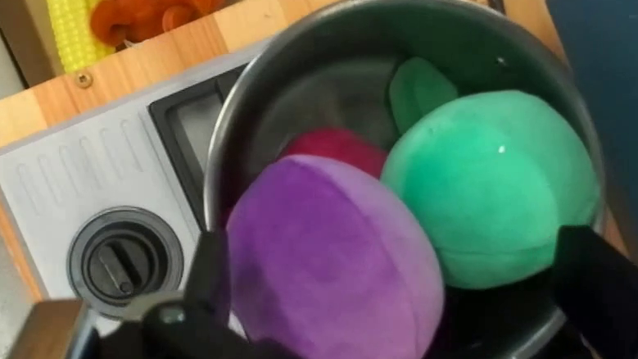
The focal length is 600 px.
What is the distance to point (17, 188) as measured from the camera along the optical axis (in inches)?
10.30

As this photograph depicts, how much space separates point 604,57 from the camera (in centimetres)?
23.7

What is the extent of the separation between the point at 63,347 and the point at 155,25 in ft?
0.872

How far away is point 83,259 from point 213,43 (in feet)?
0.371

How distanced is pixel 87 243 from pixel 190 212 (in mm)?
46

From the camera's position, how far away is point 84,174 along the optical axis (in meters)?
0.264

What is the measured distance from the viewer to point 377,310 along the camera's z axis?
0.485ft

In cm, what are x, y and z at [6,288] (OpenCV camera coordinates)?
(-44.2, 15.5, 83.3)

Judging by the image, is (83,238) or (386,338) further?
(83,238)

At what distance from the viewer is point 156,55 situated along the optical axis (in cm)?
27.1

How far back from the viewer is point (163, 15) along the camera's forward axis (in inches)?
12.98

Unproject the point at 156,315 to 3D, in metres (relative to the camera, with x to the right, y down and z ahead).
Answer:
(-0.030, 0.025, 0.108)

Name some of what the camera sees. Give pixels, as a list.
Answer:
- green round toy (489, 183)

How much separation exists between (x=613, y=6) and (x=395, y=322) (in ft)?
0.485

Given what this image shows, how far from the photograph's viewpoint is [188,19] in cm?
32.7

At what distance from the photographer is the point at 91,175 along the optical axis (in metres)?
0.264

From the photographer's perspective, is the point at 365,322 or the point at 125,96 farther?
the point at 125,96
